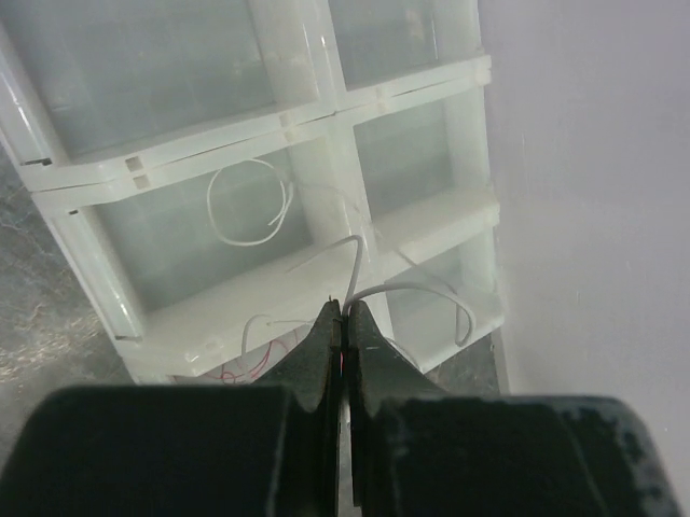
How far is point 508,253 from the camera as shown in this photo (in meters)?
0.49

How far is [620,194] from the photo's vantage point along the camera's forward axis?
34.8cm

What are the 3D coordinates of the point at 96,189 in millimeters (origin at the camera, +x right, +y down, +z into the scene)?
(-135, -37, 221)

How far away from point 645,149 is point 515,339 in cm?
31.1

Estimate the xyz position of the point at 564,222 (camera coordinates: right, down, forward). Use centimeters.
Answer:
(20.6, -3.6, 40.7)

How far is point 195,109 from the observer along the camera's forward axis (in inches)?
11.74

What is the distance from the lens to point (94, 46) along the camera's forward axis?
0.850ft

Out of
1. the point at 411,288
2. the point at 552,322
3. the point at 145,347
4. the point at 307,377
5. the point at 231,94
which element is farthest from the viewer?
the point at 552,322

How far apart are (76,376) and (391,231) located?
268mm

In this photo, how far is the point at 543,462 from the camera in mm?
31

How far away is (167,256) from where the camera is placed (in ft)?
1.04

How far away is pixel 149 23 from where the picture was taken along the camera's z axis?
0.27 metres

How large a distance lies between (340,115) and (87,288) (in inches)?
7.67

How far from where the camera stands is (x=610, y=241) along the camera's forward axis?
0.38 m

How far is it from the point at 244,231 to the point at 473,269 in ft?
0.84

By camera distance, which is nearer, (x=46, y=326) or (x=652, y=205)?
(x=46, y=326)

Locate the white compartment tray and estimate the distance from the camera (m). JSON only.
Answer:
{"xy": [268, 140], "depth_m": 0.255}

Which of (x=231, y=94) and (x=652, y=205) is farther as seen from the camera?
(x=652, y=205)
